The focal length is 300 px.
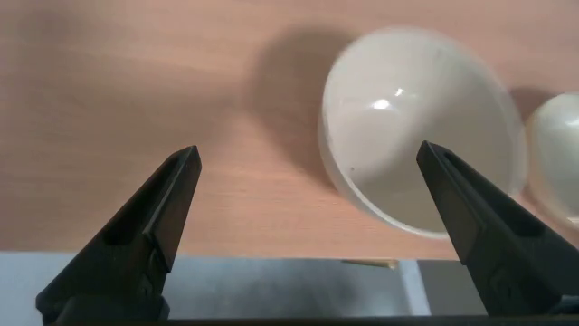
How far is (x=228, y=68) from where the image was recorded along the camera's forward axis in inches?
8.36

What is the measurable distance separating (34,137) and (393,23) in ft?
0.91

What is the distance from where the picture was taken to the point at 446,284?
0.77 meters

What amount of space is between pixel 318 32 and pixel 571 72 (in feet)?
0.91

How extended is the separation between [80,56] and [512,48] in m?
0.37

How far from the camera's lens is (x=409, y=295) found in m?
1.00

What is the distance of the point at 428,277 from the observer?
83.2 cm

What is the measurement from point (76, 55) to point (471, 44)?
322mm

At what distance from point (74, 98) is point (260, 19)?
13.6 centimetres

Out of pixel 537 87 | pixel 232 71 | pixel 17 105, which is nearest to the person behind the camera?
pixel 17 105

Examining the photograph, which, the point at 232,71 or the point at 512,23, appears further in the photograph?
the point at 512,23

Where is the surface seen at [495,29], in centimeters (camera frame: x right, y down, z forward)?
(20.7, -13.8, 29.3)

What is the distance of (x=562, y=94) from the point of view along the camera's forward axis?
285 millimetres

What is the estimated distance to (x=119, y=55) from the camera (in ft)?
0.62

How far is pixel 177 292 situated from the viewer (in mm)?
850

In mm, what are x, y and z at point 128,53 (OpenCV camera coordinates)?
(-105, -74, 191)

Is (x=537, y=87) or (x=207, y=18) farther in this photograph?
(x=537, y=87)

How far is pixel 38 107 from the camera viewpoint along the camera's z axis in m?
0.17

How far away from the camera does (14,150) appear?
160 mm

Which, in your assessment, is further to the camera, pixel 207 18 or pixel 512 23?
pixel 512 23

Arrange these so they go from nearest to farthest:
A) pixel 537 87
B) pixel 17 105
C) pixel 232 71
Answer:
pixel 17 105, pixel 232 71, pixel 537 87

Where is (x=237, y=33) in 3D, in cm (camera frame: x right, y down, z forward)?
(-3.8, -9.8, 21.6)

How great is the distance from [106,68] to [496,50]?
1.098 ft
